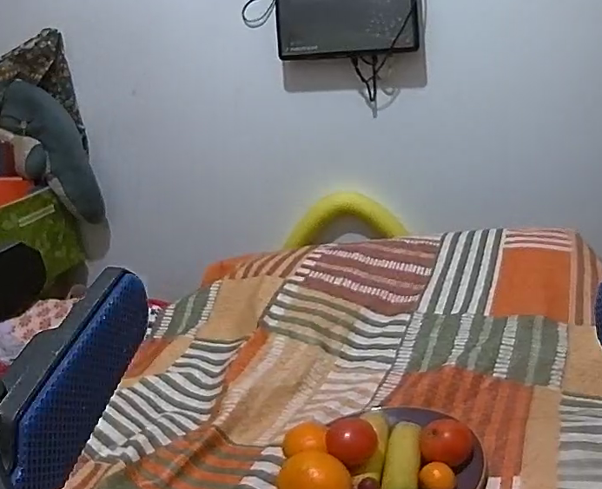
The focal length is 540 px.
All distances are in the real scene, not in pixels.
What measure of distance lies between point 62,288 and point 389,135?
50.00 inches

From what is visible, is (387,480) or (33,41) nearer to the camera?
(387,480)

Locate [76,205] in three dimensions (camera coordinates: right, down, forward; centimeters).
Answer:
(-76.8, -10.2, 172.1)

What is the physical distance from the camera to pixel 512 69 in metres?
1.330

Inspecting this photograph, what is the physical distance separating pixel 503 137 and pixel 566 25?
36.7cm

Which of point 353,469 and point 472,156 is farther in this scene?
point 472,156

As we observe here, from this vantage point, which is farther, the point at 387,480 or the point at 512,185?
the point at 512,185

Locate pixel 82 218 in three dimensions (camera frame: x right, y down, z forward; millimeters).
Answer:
(-764, -61, 1771)

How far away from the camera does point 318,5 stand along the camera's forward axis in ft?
4.370

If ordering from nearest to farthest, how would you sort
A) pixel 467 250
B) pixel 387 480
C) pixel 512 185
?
pixel 387 480, pixel 467 250, pixel 512 185

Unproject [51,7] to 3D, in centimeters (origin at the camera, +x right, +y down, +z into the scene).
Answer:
(-91.8, -78.3, 163.2)

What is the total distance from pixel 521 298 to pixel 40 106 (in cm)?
155.4

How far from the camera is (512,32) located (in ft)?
4.243

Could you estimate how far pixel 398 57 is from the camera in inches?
55.26

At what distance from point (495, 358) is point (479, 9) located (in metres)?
1.054

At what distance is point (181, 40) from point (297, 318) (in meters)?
1.141

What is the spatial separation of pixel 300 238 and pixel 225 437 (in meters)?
1.094

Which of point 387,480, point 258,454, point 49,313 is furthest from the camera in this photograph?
point 49,313

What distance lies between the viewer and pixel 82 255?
6.330 feet

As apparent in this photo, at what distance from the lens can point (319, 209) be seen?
5.227ft

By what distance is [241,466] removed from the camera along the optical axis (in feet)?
1.731

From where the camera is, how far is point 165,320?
2.772 ft

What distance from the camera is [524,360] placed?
61.4 centimetres
